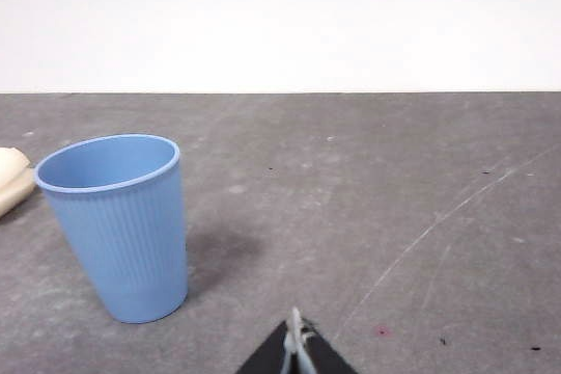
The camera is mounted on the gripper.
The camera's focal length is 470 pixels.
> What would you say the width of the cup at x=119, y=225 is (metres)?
Approximately 0.069 metres.
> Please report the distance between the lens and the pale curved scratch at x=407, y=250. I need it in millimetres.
Approximately 367 millimetres.
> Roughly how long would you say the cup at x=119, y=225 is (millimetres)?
Approximately 120 millimetres.
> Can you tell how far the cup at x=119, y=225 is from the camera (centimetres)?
Approximately 26.2 centimetres.
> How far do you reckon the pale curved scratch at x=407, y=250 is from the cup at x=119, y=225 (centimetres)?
Approximately 21.4 centimetres.
